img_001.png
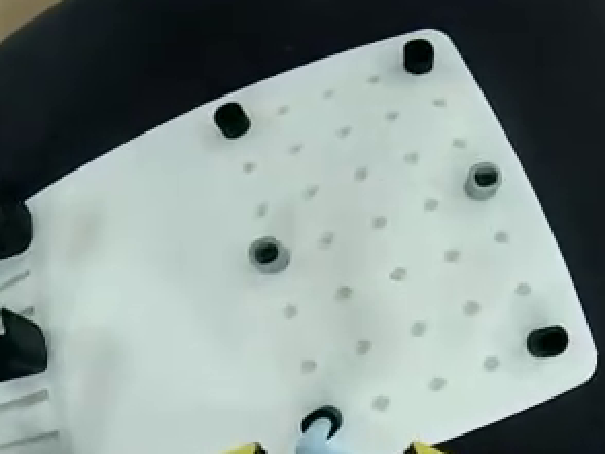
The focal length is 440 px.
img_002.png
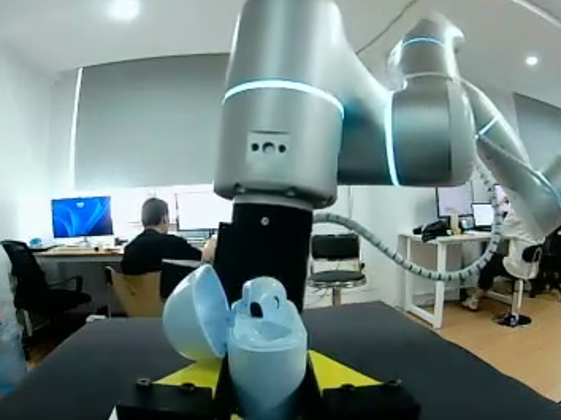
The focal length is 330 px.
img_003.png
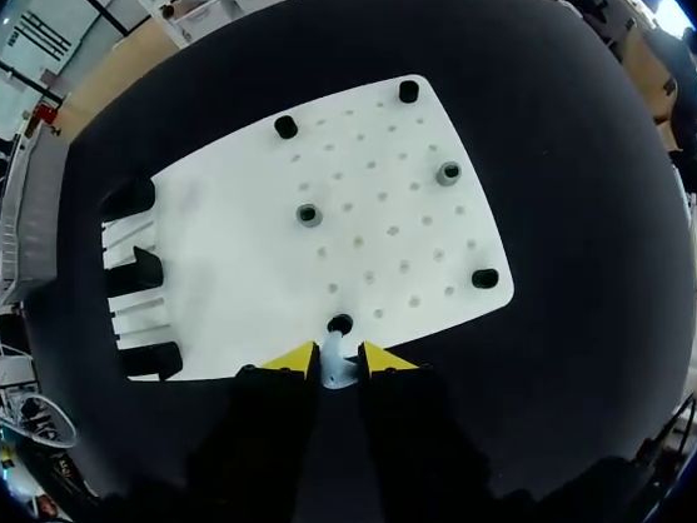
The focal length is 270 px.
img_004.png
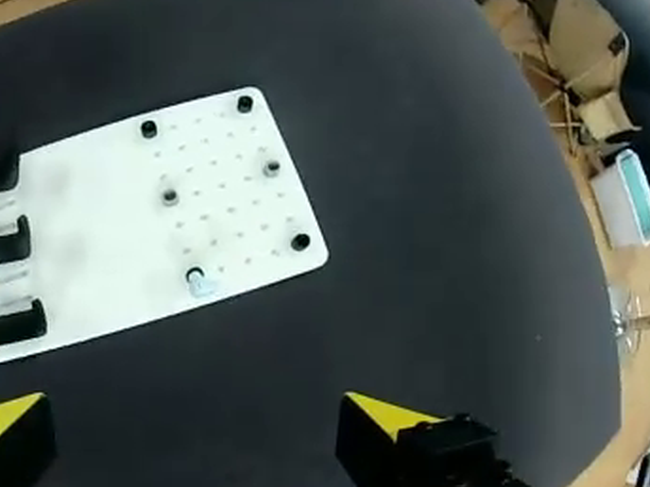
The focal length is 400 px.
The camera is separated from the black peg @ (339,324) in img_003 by 13.1 centimetres.
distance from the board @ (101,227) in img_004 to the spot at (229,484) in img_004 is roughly 21.1 centimetres
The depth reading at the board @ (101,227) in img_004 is 25.3 centimetres.
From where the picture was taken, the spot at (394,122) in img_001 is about 16.4 centimetres away.
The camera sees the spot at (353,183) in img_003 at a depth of 14.2 centimetres.
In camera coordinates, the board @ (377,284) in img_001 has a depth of 14.7 centimetres.
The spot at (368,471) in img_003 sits 13.6 centimetres from the camera.
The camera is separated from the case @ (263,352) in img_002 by 9.2 centimetres.
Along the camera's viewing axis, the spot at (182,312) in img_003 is 15.0 centimetres out.
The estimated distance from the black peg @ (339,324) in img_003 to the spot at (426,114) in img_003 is 13.3 centimetres.
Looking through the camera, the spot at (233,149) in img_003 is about 15.3 centimetres away.
